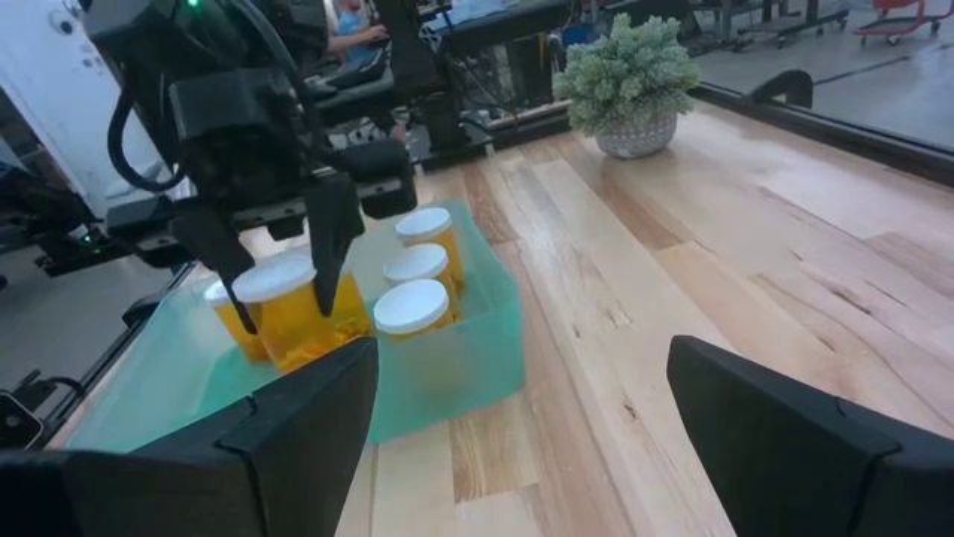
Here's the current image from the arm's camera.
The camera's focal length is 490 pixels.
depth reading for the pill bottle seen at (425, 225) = 0.367 m
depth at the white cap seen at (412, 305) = 0.275 m
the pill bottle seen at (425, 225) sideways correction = left by 0.052 m
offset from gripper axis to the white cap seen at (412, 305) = left by 0.049 m, down by 0.059 m
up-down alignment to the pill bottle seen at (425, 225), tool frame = down by 0.041 m
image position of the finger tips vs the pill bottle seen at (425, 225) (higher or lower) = lower
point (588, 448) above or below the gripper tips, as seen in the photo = below
